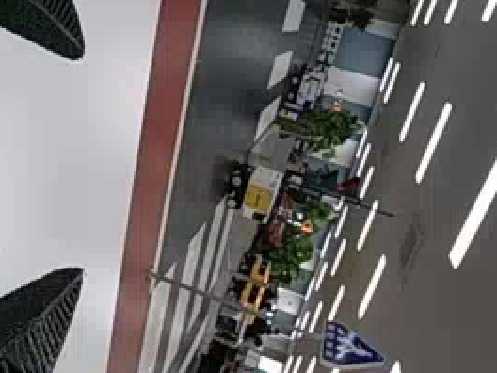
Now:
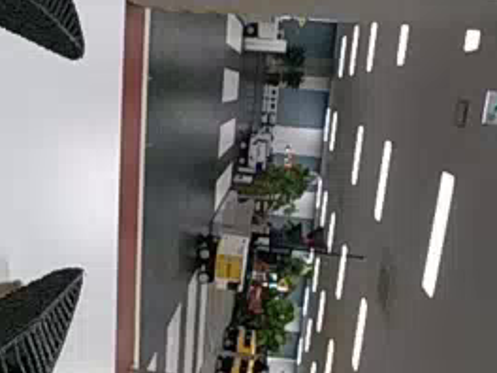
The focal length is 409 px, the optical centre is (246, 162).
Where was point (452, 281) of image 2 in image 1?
[484, 258]
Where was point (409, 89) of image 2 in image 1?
[488, 50]
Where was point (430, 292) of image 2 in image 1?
[455, 264]
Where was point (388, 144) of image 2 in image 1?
[448, 106]
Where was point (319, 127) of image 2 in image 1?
[377, 75]
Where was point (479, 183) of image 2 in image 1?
out of view
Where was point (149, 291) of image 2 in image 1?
[178, 205]
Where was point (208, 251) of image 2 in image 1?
[240, 179]
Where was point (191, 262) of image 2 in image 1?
[222, 186]
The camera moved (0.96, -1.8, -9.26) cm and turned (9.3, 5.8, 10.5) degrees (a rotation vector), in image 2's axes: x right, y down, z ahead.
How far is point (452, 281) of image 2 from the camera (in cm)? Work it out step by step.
Match in image 1: (484, 258)
Lens distortion: small
Without the rotation = (484, 258) rotated by (-9.3, -5.8, -10.5) degrees = (459, 282)
Disparity in x = 459 − 452 = 7 px, too small to triangulate
Depth ≈ 364.7 cm
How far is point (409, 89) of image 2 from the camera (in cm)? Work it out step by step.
Match in image 1: (488, 50)
Lens distortion: small
Without the rotation = (488, 50) rotated by (-9.3, -5.8, -10.5) degrees = (412, 88)
Disparity in x = 412 − 409 = 3 px, too small to triangulate
Depth ≈ 558.4 cm
